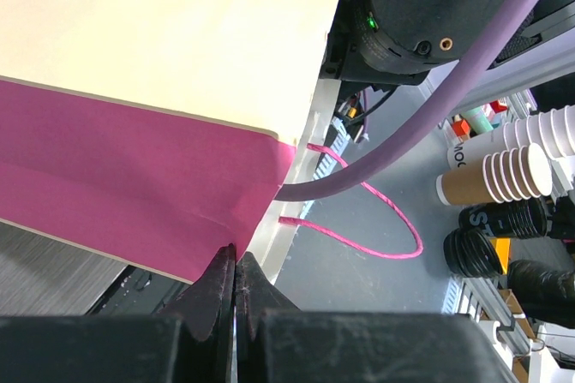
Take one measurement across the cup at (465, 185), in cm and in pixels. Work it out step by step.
Physical size ≈ 8.5 cm
Opposite edges: (437, 191), (484, 181)
Size in pixels = √((484 − 437)² + (191 − 181)²) = 48 px
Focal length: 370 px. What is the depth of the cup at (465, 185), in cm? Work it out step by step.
Distance from the camera = focal length × physical size / size in pixels = 370 × 8.5 / 48 = 65.5 cm
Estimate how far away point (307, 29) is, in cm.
12.5
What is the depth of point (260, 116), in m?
0.110
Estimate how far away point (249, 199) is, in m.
0.129
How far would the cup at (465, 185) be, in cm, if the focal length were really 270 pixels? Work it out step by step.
Distance from the camera = focal length × physical size / size in pixels = 270 × 8.5 / 48 = 47.8 cm
